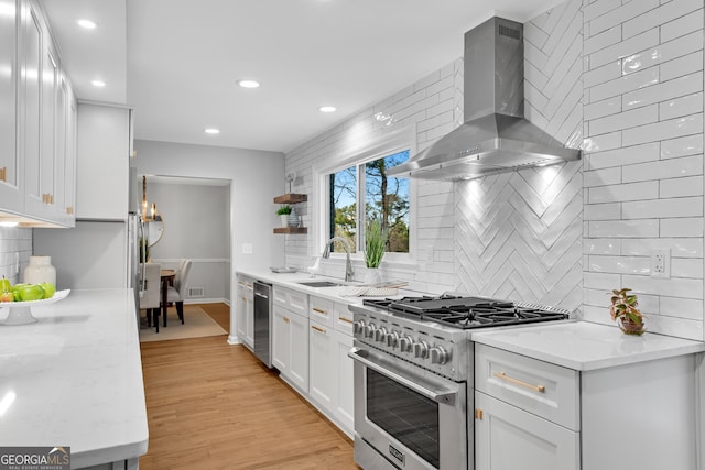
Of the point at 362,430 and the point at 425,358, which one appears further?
the point at 362,430

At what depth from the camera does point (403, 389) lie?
2.24 meters

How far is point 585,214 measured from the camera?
7.16 feet

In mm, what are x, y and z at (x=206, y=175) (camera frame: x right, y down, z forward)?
(-1733, -706, 5695)

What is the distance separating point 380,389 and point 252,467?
34.7 inches

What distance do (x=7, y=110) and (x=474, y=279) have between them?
233cm

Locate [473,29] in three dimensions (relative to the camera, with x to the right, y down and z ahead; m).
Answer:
(0.65, -1.11, 2.59)

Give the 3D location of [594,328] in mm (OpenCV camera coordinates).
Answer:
(1021, 395, 2025)

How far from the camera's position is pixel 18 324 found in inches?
80.5

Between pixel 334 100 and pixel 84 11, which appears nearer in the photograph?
pixel 84 11

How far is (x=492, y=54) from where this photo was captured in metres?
2.45

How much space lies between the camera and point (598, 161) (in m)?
2.14

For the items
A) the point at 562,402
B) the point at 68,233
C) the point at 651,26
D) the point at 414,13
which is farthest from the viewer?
the point at 68,233

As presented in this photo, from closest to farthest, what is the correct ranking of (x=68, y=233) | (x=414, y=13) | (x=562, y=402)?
(x=562, y=402) → (x=414, y=13) → (x=68, y=233)

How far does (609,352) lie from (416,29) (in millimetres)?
1913

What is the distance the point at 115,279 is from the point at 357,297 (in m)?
1.99

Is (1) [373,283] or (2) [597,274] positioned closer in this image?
(2) [597,274]

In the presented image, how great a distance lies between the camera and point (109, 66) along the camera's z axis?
272cm

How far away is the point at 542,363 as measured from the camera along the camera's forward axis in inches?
63.0

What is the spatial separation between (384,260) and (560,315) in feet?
5.71

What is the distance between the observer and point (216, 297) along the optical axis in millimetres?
9594

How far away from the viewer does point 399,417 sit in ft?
7.57

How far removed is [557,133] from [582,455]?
1.48 metres
